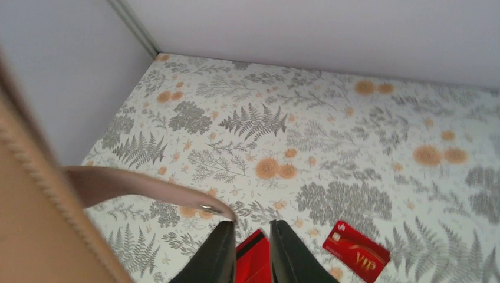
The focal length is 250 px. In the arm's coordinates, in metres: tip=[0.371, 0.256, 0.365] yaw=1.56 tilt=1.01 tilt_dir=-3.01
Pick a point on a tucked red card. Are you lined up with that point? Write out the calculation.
Tucked red card: pixel (363, 256)
Going straight down, the gripper lands at: (313, 282)
Error right in the image ≈ 0.079 m
Error up in the image ≈ 0.035 m
Image right, in the arm's axes = (cos(yaw), sin(yaw)) = (cos(1.56), sin(1.56)) = (0.011, 1.000)
Image up, in the arm's axes = (-sin(yaw), cos(yaw)) = (-1.000, 0.011)
Move = error right × image right + error up × image up = 0.079 × (0.011, 1.000) + 0.035 × (-1.000, 0.011) = (-0.034, 0.079) m
Goal = tip + move = (0.371, 0.256) + (-0.034, 0.079) = (0.337, 0.335) m
Length of the move = √((-0.034)² + 0.079²) = 0.086 m
Lined up (within 0.02 m)? 0.086 ≥ 0.02, so no
